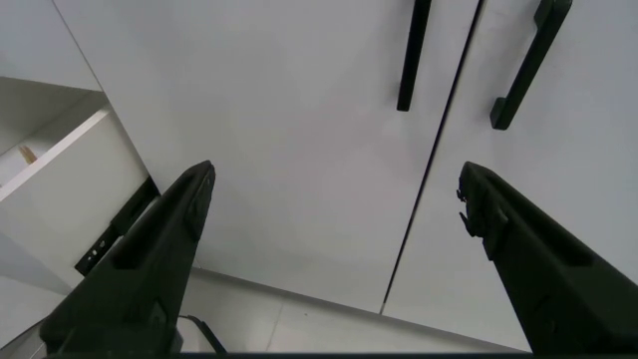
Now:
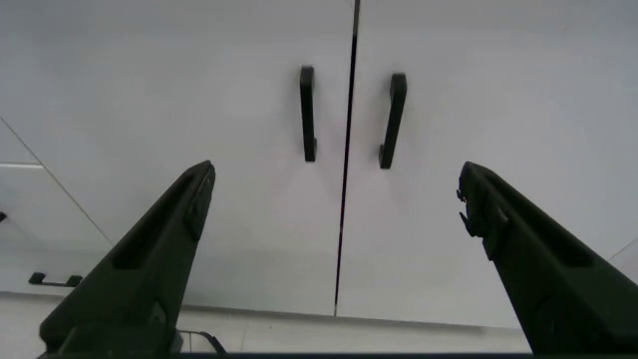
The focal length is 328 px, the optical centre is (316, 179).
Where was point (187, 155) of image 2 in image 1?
[255, 93]
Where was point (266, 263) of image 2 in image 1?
[317, 241]
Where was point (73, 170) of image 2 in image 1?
[132, 102]
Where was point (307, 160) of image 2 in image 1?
[399, 109]
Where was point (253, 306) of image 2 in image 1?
[292, 288]
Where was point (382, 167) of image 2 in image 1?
[495, 127]
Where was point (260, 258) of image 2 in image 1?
[312, 234]
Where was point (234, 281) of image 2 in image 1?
[278, 257]
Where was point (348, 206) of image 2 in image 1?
[430, 181]
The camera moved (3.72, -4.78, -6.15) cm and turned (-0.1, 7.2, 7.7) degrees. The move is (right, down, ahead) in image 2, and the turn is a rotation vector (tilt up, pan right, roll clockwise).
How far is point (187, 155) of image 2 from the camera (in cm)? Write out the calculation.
Match in image 1: (255, 93)
Lens distortion: small
With the camera's turn undone = (255, 93) rotated by (0.1, -7.2, -7.7) degrees = (200, 102)
Parallax in y = 102 − 155 = -53 px
Pixels from centre = 102 − 179 = -77 px
Depth = (focal length × move down − pixels from centre × move ahead) ÷ parallax = (328 × (-4.78) − (-77) × (-6.15)) ÷ (-53) = (-1567.84 − 473.55) ÷ (-53) = -2041.39 ÷ (-53) = 38.5 cm
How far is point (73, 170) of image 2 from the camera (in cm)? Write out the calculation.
Match in image 1: (132, 102)
Lens distortion: small
With the camera's turn undone = (132, 102) rotated by (0.1, -7.2, -7.7) degrees = (64, 125)
Parallax in y = 125 − 170 = -45 px
Pixels from centre = 125 − 179 = -54 px
Depth = (focal length × move down − pixels from centre × move ahead) ÷ parallax = (328 × (-4.78) − (-54) × (-6.15)) ÷ (-45) = (-1567.84 − 332.1) ÷ (-45) = -1899.94 ÷ (-45) = 42.2 cm
